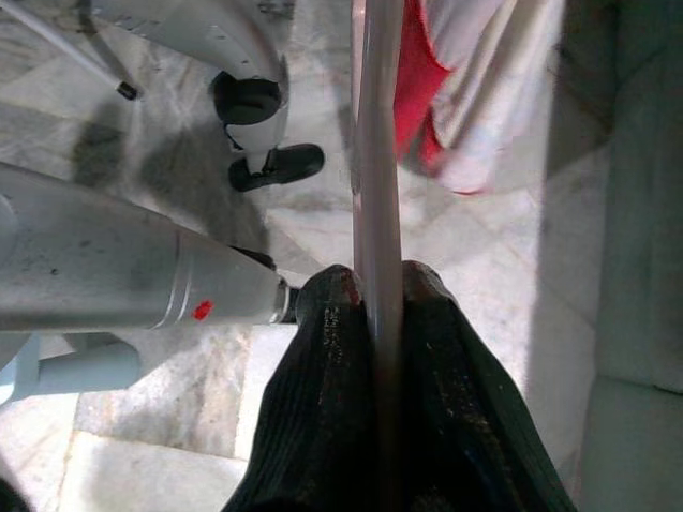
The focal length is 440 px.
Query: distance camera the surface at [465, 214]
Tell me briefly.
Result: Close to 80 centimetres.
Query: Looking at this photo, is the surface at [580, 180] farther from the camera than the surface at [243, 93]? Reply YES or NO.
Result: YES
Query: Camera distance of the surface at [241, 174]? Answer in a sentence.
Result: It's about 77 centimetres away.
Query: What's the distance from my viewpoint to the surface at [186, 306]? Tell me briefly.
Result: Approximately 30 centimetres.
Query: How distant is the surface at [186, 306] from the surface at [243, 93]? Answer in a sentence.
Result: I'd say 27 centimetres.
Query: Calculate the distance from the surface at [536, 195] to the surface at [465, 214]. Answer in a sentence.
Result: It's about 14 centimetres.
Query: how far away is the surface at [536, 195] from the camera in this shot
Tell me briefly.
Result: Roughly 81 centimetres from the viewpoint.
